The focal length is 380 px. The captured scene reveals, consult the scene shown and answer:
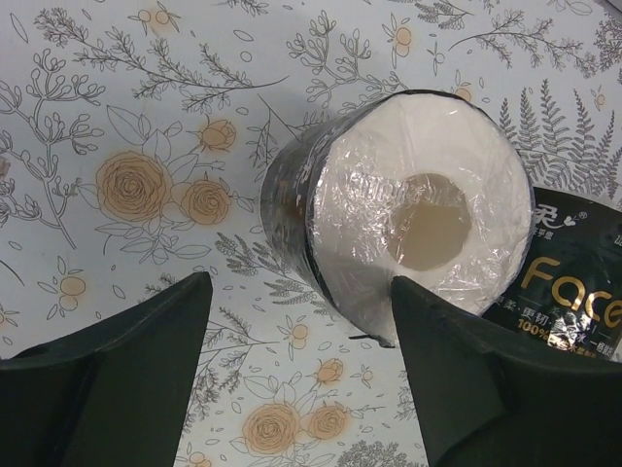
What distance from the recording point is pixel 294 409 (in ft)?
0.86

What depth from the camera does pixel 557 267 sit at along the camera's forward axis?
19.1 cm

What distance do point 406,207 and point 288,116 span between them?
0.12 metres

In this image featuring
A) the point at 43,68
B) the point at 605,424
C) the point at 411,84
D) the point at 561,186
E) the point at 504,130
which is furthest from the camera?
the point at 561,186

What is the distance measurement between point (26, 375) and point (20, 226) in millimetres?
190

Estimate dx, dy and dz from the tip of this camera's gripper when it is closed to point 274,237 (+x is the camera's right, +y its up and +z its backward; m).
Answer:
(-0.015, 0.018, -0.065)

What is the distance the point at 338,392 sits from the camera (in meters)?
0.27

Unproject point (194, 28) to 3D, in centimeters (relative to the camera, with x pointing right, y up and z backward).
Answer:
(-6.0, 11.5, -20.9)

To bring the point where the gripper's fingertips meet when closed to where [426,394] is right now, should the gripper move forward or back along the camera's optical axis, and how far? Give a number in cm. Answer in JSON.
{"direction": "back", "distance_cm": 4.1}

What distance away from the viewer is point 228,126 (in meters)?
0.22

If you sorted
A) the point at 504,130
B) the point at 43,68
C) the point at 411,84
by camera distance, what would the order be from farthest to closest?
the point at 504,130 → the point at 411,84 → the point at 43,68

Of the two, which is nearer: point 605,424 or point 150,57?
point 605,424

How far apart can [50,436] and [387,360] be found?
0.805ft

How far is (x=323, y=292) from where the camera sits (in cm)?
14.2

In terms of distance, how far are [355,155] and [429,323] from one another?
0.212ft

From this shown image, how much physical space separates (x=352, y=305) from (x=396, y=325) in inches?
0.73

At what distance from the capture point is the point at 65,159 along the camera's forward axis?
0.20 meters

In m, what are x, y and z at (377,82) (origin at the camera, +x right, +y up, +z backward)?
(0.047, 0.098, -0.241)

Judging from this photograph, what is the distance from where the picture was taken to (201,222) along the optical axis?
226mm

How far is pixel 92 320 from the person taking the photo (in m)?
0.22

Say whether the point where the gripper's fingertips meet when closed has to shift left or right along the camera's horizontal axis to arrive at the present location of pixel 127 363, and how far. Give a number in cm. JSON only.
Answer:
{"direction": "left", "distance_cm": 3.6}

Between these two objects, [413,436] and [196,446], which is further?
[413,436]

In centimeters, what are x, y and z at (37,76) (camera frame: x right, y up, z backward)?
(-13.6, 8.2, -19.3)

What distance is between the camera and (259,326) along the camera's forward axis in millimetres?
246

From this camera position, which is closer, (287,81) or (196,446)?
(287,81)

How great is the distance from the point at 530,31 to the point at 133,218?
29.2cm

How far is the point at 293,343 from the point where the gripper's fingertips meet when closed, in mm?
118
